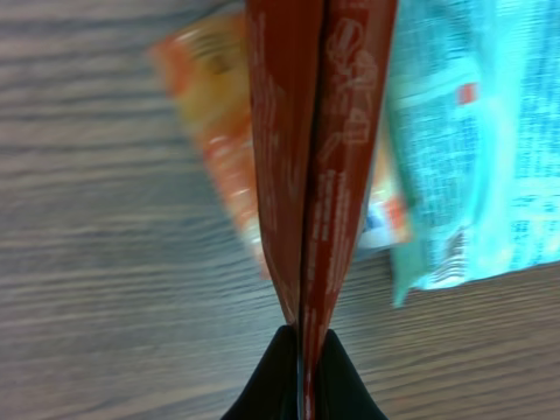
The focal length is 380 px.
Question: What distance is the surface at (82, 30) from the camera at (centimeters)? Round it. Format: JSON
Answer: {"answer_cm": 11}

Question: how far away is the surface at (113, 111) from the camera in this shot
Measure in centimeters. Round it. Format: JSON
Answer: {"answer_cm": 12}

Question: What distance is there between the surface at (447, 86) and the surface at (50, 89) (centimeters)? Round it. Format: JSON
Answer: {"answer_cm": 12}

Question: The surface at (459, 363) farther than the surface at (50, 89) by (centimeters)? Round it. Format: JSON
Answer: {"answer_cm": 6}

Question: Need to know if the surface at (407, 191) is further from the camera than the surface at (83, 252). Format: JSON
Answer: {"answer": false}

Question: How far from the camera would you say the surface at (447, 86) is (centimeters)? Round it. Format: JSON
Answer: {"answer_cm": 10}

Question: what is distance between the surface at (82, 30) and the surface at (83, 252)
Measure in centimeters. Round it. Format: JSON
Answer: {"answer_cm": 8}

